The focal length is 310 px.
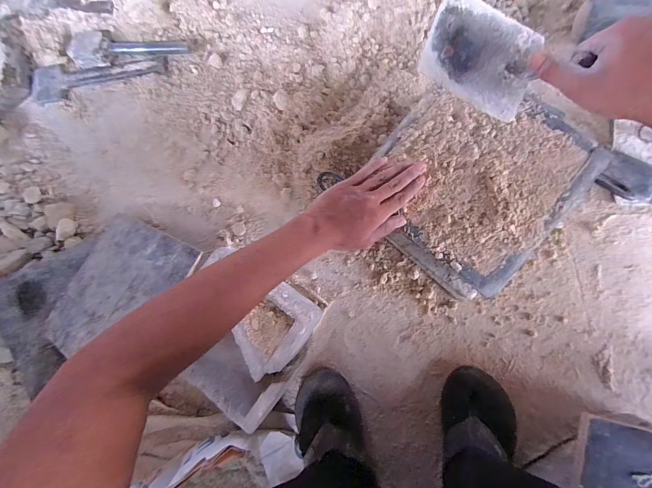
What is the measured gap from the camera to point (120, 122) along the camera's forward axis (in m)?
0.64

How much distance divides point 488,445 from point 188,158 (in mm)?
698

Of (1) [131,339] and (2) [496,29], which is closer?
(1) [131,339]

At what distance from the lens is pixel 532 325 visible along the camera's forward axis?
49.0 cm

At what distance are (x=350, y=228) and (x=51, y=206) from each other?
64.1 centimetres

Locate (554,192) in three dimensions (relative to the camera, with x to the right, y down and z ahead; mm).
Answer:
(288, -66, 385)

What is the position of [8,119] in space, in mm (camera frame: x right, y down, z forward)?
(-693, -273, 667)

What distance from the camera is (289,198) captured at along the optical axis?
570 millimetres

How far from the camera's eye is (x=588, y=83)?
0.946ft

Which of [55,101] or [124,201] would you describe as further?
[55,101]

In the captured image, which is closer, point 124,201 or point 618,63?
point 618,63

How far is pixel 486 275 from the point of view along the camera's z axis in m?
0.39

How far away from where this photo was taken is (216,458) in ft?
1.41

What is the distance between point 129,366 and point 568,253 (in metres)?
0.60

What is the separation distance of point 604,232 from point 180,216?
28.79 inches

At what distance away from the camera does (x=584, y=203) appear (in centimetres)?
49.0

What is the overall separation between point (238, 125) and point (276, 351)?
426mm

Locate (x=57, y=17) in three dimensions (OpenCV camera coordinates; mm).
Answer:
(-578, -489, 657)

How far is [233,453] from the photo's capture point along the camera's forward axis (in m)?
0.44

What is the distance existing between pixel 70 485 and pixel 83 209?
62.2 cm

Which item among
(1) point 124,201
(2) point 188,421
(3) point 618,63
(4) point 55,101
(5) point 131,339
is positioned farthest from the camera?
(4) point 55,101

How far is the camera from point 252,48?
0.60m

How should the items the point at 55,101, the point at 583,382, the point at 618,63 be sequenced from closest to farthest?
the point at 618,63 < the point at 583,382 < the point at 55,101
